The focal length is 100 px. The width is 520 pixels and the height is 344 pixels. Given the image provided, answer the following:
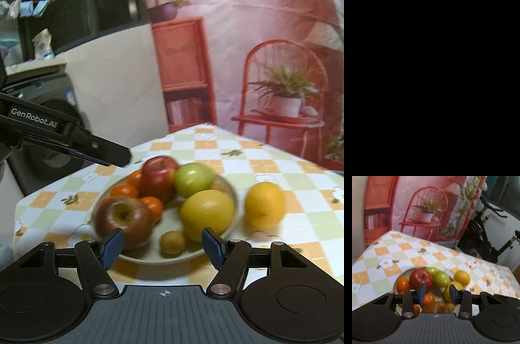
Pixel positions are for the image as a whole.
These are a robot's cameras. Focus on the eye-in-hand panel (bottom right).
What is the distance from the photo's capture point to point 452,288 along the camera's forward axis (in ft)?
0.409

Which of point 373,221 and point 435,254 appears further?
point 373,221

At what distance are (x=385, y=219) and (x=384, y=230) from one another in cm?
9.0

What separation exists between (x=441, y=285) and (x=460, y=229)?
1.165m

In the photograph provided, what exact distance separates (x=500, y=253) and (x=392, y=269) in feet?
4.209

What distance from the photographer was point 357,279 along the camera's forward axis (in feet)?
0.709

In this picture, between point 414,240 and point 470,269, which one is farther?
point 414,240

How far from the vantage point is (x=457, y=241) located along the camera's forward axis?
1.421 meters

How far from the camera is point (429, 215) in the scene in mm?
822

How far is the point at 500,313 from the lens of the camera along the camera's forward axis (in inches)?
2.01

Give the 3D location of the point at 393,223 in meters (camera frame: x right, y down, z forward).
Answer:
(-0.324, -0.284, 0.655)

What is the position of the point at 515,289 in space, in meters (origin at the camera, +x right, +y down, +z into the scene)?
(0.475, 0.173, 0.412)

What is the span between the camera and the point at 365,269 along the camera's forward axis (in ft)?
0.825

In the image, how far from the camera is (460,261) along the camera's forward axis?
45.7 cm

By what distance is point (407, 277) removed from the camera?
27.1cm

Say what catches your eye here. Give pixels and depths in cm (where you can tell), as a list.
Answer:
- worktop (407, 253): 38.2 cm
- exercise bike (486, 248): 119.7 cm
- dark window (516, 195)

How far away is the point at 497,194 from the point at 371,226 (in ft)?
6.353

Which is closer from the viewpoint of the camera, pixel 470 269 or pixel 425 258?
pixel 425 258
